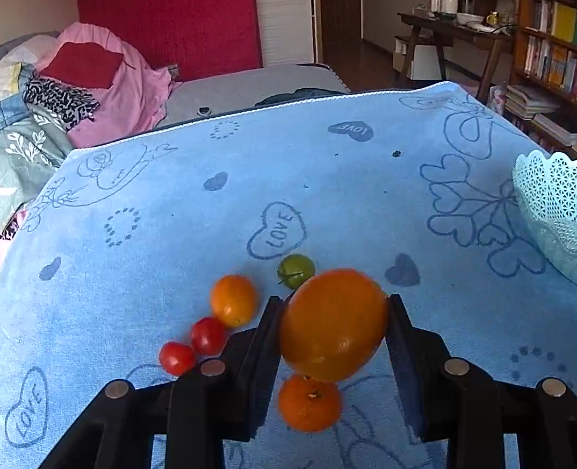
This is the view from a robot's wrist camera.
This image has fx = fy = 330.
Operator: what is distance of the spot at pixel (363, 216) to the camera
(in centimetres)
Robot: about 32.7 centimetres
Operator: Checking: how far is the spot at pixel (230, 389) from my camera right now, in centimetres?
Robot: about 7.3 centimetres
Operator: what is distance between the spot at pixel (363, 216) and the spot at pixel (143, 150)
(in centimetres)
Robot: about 37.3 centimetres
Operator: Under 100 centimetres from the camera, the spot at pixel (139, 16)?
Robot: no
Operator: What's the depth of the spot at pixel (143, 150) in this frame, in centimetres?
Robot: about 49.1 centimetres
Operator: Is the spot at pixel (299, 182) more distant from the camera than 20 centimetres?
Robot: yes
